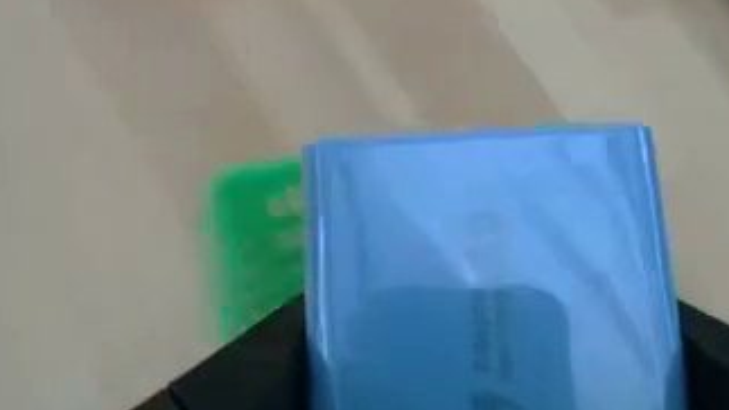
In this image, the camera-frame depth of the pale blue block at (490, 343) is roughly 8.3 centimeters.
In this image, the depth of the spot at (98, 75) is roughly 27.3 centimeters.
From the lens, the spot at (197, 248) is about 25.6 centimeters away.
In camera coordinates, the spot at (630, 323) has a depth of 8.4 centimeters.
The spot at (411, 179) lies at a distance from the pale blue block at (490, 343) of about 2.2 centimeters.
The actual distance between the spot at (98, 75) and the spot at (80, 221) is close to 5.5 centimeters.
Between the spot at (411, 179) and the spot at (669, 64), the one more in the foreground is the spot at (411, 179).
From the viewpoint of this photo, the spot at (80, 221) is 25.6 centimeters away.
